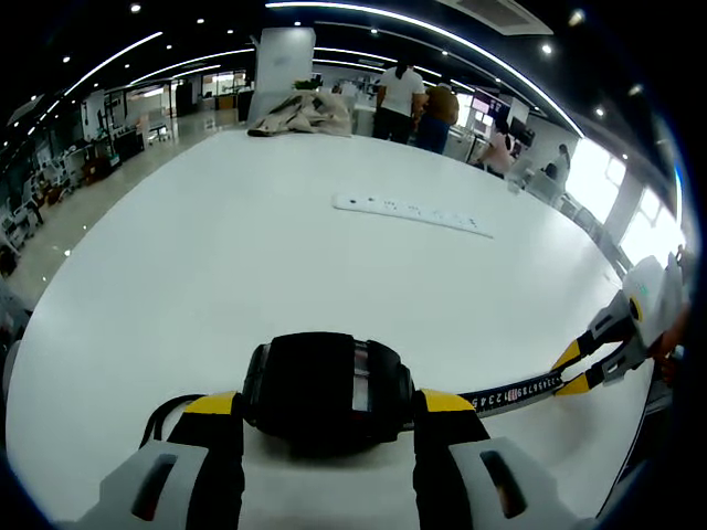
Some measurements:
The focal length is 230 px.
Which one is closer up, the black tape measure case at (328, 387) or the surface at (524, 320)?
The black tape measure case at (328, 387).
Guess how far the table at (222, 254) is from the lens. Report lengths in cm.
23.5 cm.
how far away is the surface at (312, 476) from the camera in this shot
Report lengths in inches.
4.4 in.
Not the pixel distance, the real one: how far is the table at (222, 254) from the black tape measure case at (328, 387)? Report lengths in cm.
21.2 cm.
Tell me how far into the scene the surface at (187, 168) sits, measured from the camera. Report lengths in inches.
16.0 in.
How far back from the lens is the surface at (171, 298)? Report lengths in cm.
18.5 cm.
